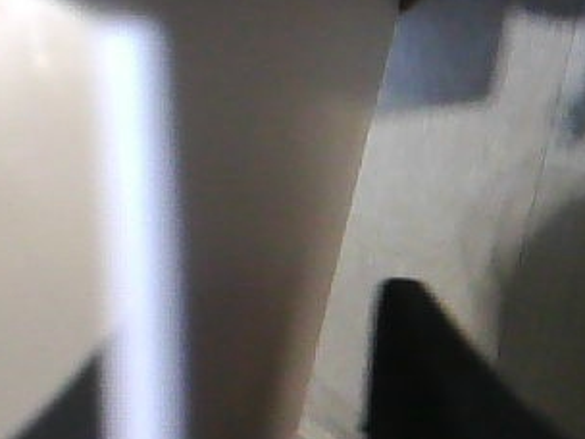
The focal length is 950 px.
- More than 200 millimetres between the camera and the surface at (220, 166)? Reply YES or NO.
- NO
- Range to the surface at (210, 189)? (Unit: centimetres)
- 11 centimetres
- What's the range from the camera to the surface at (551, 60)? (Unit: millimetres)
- 514 millimetres
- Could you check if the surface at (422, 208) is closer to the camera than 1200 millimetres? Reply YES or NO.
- YES
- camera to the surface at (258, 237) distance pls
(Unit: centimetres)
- 16 centimetres
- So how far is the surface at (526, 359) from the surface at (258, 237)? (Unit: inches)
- 19 inches
